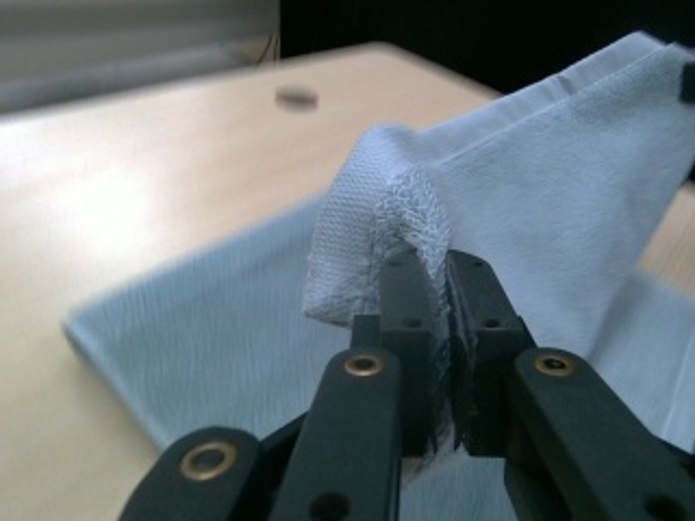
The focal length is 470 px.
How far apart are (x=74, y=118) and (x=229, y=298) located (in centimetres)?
26.2

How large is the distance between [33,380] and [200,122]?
0.289m

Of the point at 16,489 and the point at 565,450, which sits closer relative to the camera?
the point at 565,450

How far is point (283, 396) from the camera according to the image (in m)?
0.260

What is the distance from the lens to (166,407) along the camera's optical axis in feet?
0.808

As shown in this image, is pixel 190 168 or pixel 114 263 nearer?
pixel 114 263

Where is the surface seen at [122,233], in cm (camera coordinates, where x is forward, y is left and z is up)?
(33.4, 15.3, 1.9)

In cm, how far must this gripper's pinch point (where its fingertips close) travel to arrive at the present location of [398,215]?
1.9

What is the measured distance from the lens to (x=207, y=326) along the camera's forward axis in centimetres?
28.7

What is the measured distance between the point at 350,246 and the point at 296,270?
210 mm

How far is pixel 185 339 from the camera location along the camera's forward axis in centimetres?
27.8

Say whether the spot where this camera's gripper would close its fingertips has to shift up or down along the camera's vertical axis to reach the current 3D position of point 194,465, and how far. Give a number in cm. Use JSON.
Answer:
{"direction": "down", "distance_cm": 1.8}

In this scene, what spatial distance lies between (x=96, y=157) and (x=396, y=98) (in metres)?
0.343

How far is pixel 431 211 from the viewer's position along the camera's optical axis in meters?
0.121

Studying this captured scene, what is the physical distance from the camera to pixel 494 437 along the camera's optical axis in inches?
3.08

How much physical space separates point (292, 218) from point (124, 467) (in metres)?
0.206

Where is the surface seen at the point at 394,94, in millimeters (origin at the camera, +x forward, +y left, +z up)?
(587, -59, 209)

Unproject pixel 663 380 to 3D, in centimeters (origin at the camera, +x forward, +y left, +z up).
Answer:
(30.4, -21.6, -8.3)

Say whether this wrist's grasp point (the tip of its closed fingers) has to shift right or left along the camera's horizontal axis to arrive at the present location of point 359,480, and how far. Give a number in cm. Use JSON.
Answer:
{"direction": "left", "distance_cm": 1.8}

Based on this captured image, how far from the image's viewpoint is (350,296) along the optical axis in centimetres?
12.8

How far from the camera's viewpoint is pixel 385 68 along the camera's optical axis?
65.1cm

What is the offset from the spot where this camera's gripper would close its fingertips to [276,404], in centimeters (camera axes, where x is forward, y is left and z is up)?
(14.4, 5.7, -7.1)

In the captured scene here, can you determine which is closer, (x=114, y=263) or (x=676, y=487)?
(x=676, y=487)

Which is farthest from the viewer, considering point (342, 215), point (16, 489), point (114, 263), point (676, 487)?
point (114, 263)

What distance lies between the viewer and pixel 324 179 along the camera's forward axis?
1.387ft

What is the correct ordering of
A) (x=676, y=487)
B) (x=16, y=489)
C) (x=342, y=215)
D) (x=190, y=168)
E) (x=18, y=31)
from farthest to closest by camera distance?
(x=18, y=31)
(x=190, y=168)
(x=16, y=489)
(x=342, y=215)
(x=676, y=487)

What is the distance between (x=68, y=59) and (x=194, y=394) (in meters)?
1.491
